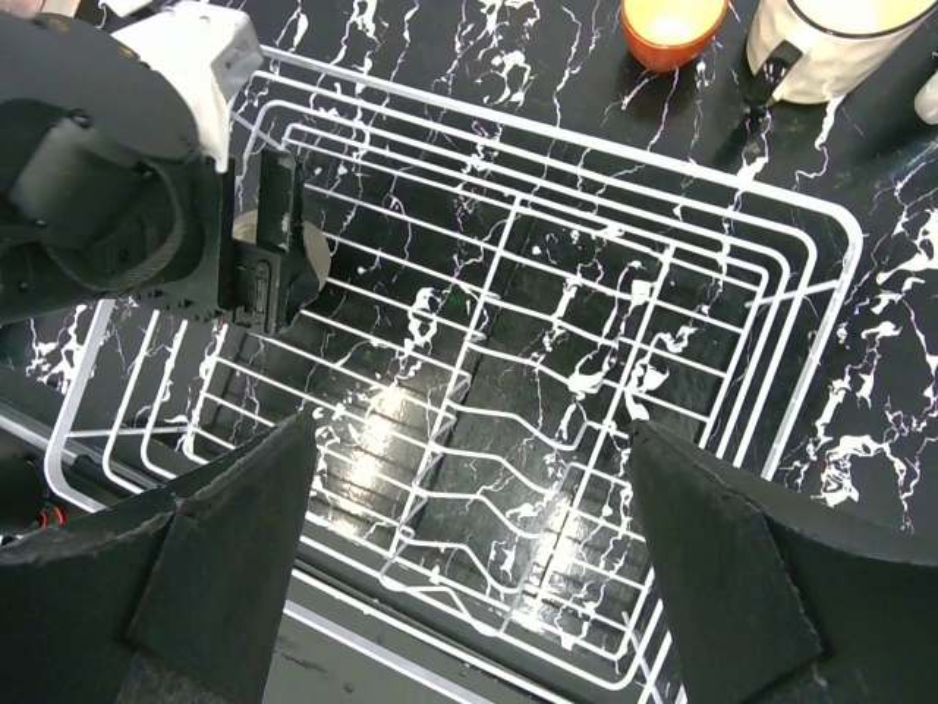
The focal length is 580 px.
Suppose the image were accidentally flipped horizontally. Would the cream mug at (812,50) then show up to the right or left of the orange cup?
left
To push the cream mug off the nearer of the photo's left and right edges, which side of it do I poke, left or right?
left
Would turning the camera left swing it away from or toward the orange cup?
away from
